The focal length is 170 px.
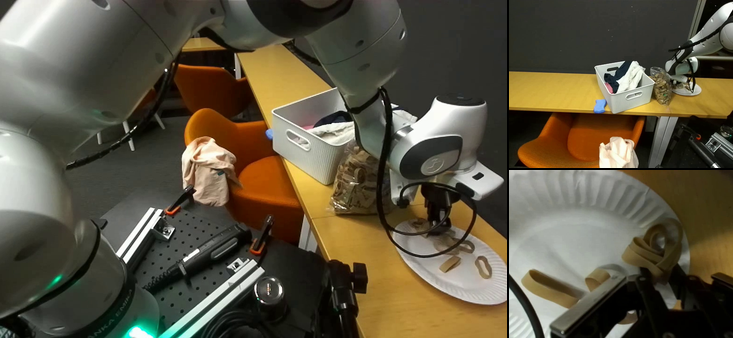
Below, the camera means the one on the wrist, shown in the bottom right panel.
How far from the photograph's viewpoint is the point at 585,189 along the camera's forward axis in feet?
0.422

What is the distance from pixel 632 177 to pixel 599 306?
95 millimetres

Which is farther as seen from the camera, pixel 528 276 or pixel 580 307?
pixel 528 276

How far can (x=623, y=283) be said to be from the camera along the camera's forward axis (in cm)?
12.2

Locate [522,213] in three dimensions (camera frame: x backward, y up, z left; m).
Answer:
(-0.141, 0.033, 0.078)

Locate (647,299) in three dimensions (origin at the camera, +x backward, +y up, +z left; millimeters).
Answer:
(-95, -26, -15)

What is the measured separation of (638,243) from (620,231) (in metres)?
0.020

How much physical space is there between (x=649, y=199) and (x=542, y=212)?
0.087 metres

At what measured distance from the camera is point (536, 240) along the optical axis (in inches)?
6.17

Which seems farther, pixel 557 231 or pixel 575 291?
pixel 575 291

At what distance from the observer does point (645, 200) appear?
0.134 m

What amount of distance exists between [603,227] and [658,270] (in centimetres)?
6.0

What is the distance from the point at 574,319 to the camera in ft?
0.286

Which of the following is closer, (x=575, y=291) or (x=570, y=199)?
(x=570, y=199)

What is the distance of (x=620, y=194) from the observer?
0.433 feet

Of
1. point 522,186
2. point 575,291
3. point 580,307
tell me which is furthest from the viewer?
point 575,291

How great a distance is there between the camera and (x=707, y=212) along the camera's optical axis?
0.147 meters

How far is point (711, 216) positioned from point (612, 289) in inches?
4.29

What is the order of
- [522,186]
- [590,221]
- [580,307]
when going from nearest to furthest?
[580,307] → [522,186] → [590,221]

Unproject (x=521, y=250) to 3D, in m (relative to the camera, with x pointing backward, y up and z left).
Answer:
(-0.161, 0.003, 0.091)

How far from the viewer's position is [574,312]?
93 mm

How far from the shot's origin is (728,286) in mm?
110

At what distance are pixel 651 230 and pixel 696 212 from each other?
0.043 meters
